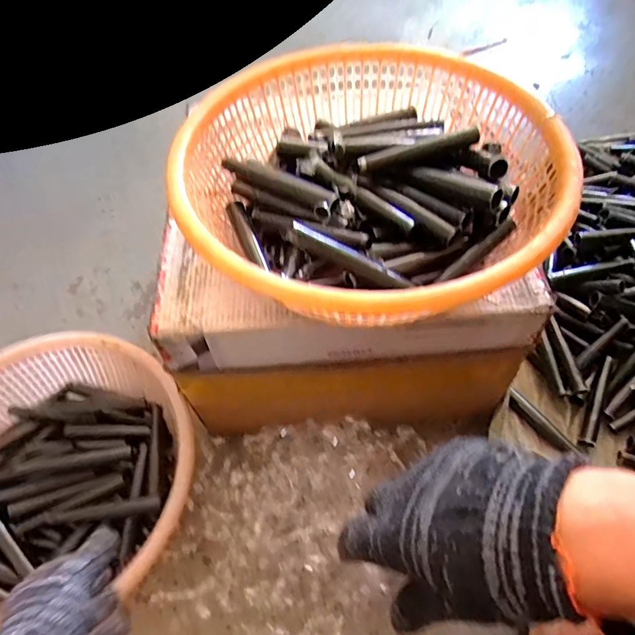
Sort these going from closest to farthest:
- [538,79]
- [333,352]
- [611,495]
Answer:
[611,495], [333,352], [538,79]

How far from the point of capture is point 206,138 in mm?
535

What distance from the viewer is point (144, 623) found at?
2.028 ft

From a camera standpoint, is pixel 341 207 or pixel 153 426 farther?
pixel 153 426

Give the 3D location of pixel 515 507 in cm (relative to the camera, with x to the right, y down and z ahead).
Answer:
(8.8, 8.5, 20.9)

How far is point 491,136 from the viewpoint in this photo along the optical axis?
559 millimetres

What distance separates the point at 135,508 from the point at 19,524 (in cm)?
15.8

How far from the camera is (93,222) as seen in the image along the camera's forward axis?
3.345 feet

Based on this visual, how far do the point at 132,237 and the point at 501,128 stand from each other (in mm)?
740

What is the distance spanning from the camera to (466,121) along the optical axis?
1.916 feet

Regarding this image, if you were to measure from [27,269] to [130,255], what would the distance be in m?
0.207

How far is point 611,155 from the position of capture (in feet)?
3.212

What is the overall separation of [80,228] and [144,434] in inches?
21.72

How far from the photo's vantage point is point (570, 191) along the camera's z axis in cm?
43.0

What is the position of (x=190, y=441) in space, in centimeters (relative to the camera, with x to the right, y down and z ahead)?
(-17.0, 16.6, 62.8)

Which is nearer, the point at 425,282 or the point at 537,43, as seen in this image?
the point at 425,282

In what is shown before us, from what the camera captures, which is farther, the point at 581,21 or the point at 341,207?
the point at 581,21

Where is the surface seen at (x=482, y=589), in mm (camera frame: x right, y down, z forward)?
(74, 122, 210)

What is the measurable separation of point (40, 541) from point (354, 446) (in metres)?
0.441

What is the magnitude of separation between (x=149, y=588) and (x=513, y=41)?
148.1 cm

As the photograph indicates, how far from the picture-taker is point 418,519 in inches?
9.20

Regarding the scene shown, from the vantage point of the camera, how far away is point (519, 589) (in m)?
0.197

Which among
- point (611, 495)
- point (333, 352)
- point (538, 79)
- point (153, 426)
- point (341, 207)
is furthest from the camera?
point (538, 79)
